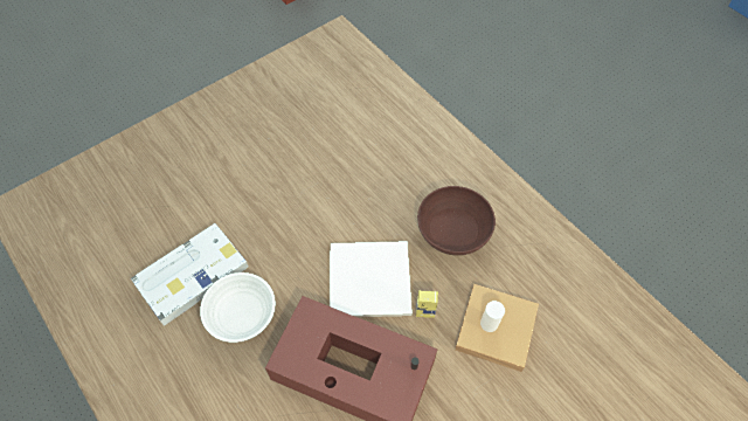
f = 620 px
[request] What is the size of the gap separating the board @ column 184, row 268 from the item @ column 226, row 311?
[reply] Approximately 0.8 centimetres
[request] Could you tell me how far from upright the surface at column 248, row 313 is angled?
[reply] Approximately 90°
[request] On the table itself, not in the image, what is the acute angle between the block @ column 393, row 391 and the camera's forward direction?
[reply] Approximately 68°
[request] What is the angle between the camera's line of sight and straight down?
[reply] Approximately 32°
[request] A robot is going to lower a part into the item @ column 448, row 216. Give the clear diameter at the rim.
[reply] Approximately 10.0 centimetres
